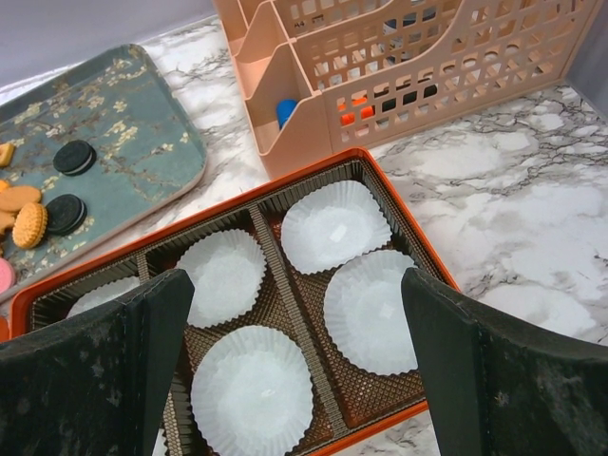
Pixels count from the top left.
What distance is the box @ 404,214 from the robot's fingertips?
Distance is 6.3 inches.

